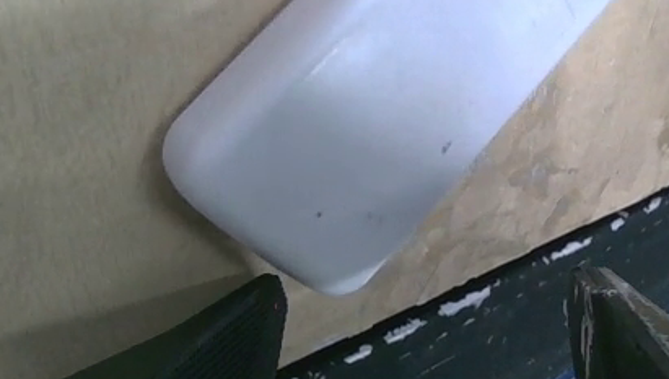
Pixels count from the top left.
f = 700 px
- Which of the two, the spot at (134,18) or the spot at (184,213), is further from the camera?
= spot at (184,213)
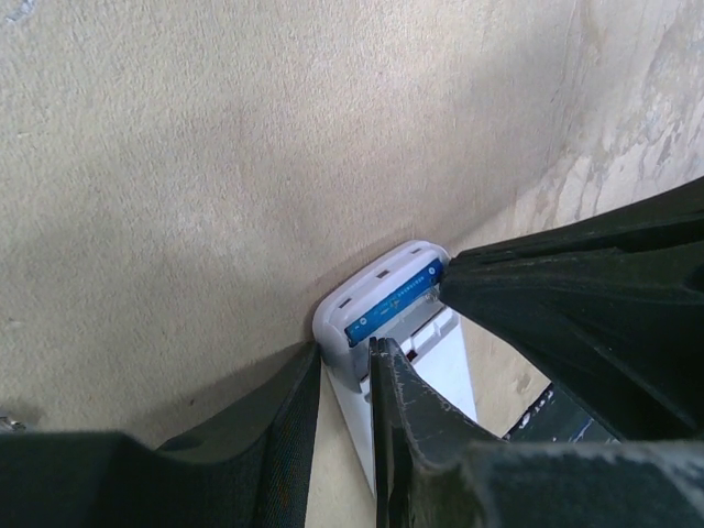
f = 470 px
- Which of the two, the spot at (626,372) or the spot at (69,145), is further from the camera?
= spot at (626,372)
